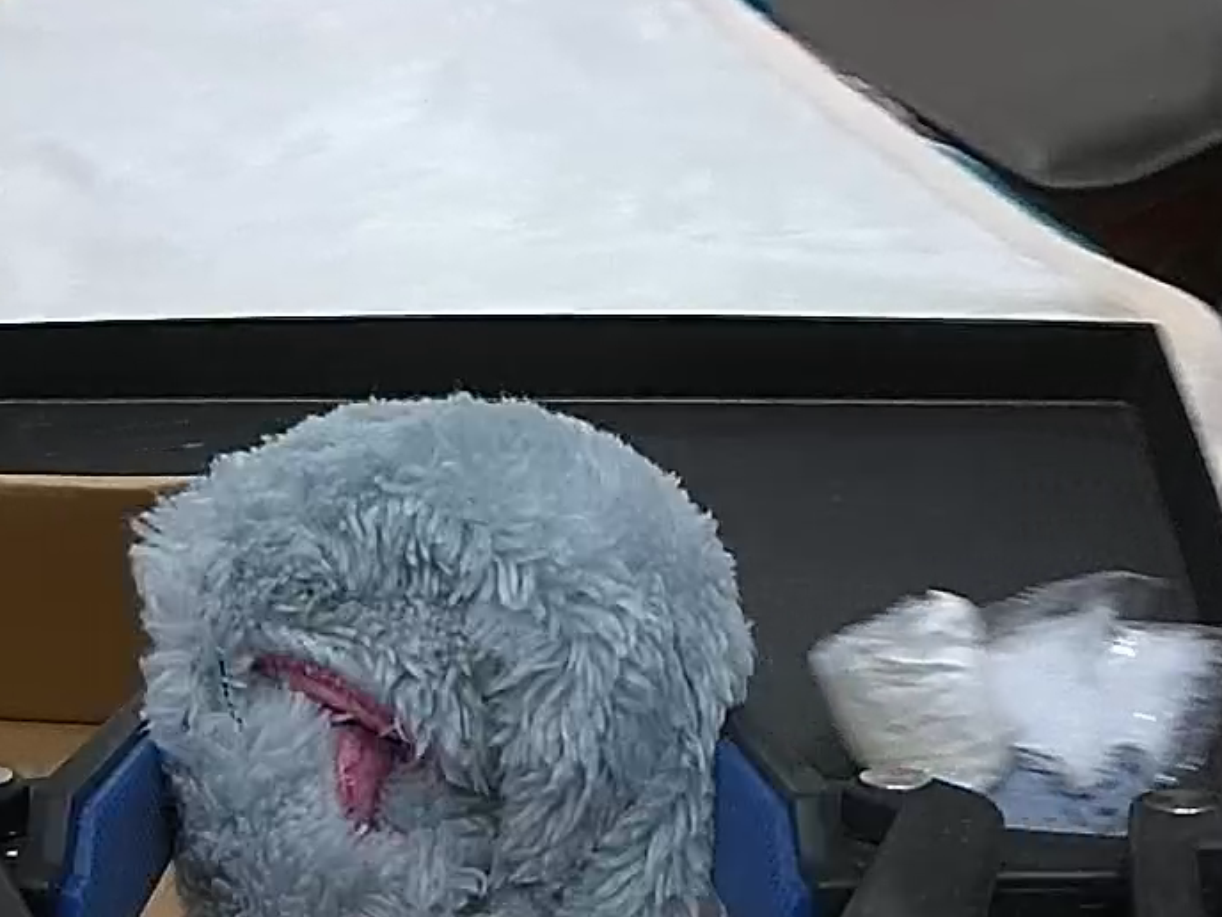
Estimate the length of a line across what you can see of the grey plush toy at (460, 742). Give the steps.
Physical size ≈ 5.2 cm
Opposite edges: (159, 752), (722, 734)
Size in pixels = √((722 - 159)² + (752 - 734)²) = 563 px
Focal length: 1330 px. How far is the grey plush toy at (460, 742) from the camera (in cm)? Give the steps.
Depth = focal length · physical size / size in pixels = 1330 · 5.2 / 563 = 12.3 cm
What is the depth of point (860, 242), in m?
0.475
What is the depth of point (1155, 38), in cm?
63.6
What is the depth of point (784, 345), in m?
0.400
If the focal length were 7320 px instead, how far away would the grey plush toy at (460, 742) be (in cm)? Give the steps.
Depth = focal length · physical size / size in pixels = 7320 · 5.2 / 563 = 67.6 cm
